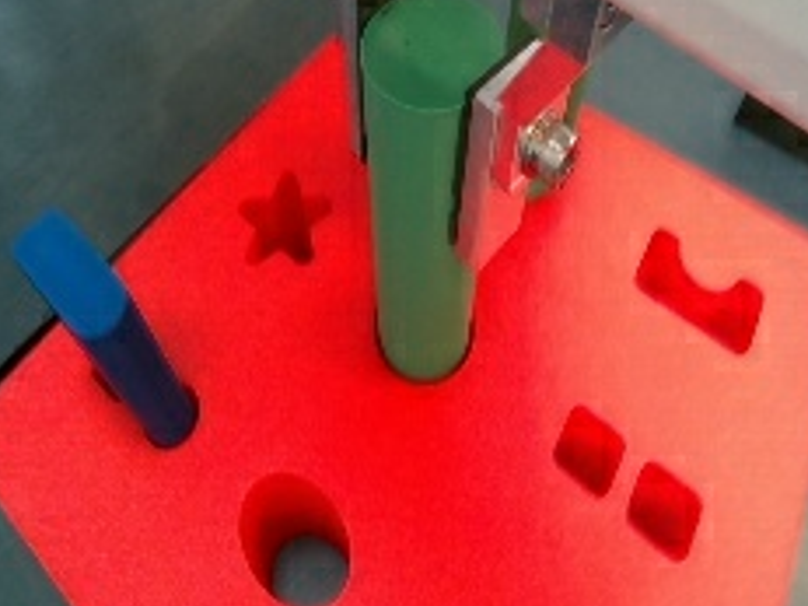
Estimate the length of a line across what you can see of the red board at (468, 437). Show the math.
Actual span ~ 25.2 cm
Opposite edges: (43, 342), (801, 512)
Span in pixels = sqrt((801 - 43)**2 + (512 - 342)**2) = 777 px
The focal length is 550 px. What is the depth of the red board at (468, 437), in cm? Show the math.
Depth = focal length * actual span / span in pixels = 550 * 25.2 / 777 = 17.8 cm
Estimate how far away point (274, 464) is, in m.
0.173
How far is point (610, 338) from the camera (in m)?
0.191
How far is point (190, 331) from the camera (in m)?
0.195
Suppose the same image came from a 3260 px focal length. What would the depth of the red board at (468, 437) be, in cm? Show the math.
Depth = focal length * actual span / span in pixels = 3260 * 25.2 / 777 = 105.7 cm
